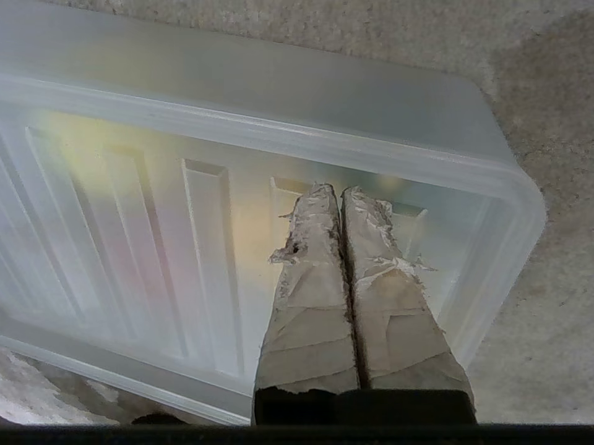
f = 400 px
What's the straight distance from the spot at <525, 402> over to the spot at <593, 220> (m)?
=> Looks like 0.15 meters.
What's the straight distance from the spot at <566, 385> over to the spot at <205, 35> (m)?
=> Looks like 0.29 meters.
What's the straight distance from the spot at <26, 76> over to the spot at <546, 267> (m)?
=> Looks like 0.24 meters.
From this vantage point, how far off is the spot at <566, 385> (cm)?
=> About 25 centimeters from the camera.
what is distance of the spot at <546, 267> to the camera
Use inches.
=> Somewhere near 8 inches.
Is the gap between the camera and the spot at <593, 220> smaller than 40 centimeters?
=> Yes.
